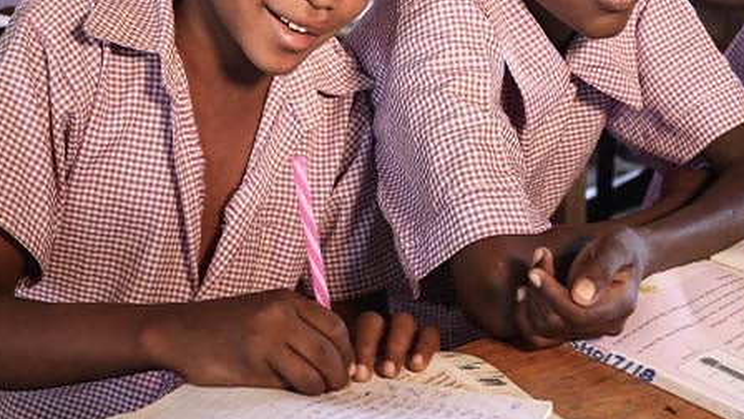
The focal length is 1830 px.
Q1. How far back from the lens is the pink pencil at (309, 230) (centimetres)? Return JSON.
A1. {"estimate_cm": 106.0}

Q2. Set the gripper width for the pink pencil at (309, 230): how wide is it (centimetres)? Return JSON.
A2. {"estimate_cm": 0.9}

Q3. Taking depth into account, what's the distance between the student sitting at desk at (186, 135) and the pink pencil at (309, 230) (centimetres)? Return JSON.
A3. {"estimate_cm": 12.3}

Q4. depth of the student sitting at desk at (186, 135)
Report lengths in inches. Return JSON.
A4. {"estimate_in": 44.8}

